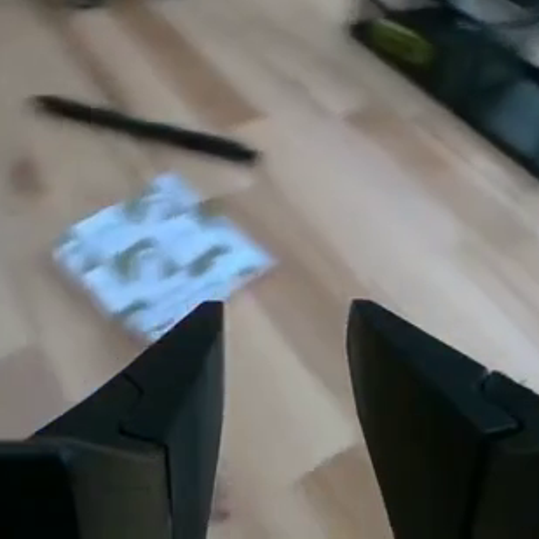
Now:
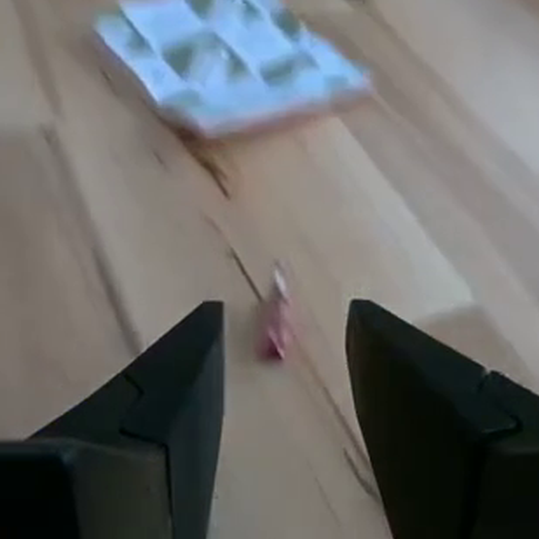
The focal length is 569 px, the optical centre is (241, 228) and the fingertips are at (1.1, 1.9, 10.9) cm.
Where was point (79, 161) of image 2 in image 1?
[61, 376]
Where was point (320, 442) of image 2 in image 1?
out of view
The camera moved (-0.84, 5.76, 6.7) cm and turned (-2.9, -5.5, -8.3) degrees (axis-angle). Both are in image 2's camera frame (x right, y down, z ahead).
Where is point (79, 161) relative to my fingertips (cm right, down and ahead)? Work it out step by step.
Match in image 1: (61, 376)
Lens distortion: small
Without the rotation = (61, 376) rotated by (2.9, 5.5, 8.3) degrees = (104, 320)
Disparity in y = 320 - 161 = 159 px
Pixels from centre = 320 - 228 = 92 px
Depth = (focal length * move down - pixels from centre * move ahead) / disparity = (569 * 5.76 - 92 * 6.7) / 159 = (3277.44 - 616.4) / 159 = 2661.04 / 159 = 16.7 cm
Right of the camera = (x - centre x) * depth / focal length = (79 - 241) * 16.7 / 569 = -4.8 cm
Down from the camera = (y - centre y) * depth / focal length = (161 - 228) * 16.7 / 569 = -2.0 cm
Offset = (right, down, depth) - fingertips = (-4.8, -2.0, 16.7) - (1.1, 1.9, 10.9) = (-5.9, -3.9, 5.8) cm
Is that point where the fingertips would close? no
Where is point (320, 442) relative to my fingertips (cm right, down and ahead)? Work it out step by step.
Match in image 1: out of view, so can't triangulate
Depth ≈ 12.3 cm
Right of the camera = (x - centre x) * depth / focal length = (320 - 241) * 12.3 / 569 = 1.7 cm
Down from the camera = (y - centre y) * depth / focal length = (442 - 228) * 12.3 / 569 = 4.6 cm
Offset = (right, down, depth) - fingertips = (1.7, 4.6, 12.3) - (1.1, 1.9, 10.9) = (0.6, 2.7, 1.4) cm
Is that point where the fingertips would close? no
